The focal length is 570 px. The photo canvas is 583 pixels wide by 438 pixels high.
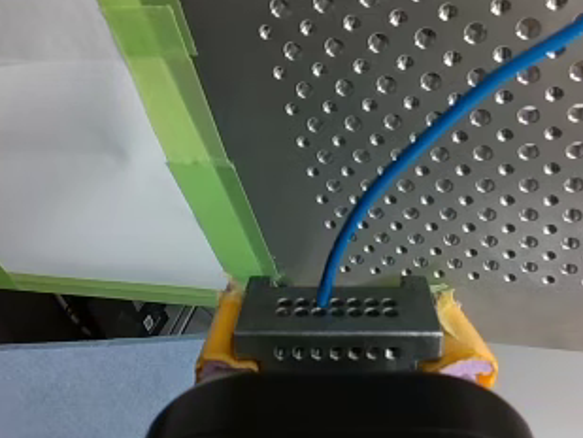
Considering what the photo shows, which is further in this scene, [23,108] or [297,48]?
[23,108]

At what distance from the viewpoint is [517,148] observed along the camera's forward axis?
0.259 m

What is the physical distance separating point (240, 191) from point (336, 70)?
109mm

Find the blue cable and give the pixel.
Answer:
(451,112)

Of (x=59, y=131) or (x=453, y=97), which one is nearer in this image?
(x=453, y=97)

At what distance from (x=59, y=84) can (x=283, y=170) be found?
0.447 feet

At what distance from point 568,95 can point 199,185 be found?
0.693 feet

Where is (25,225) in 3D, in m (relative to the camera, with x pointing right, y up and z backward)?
(-0.208, -0.005, -0.461)

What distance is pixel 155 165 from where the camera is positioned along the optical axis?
1.153 ft

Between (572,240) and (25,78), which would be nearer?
(572,240)

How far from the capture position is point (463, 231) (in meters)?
0.308

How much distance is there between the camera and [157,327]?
1.009 metres

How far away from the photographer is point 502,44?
0.748 ft

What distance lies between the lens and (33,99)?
1.152 ft

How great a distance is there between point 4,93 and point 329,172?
0.674ft

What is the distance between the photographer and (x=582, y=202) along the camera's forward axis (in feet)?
0.884

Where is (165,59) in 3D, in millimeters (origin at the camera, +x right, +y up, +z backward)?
(-63, 79, -291)

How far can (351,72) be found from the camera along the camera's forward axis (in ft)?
0.854
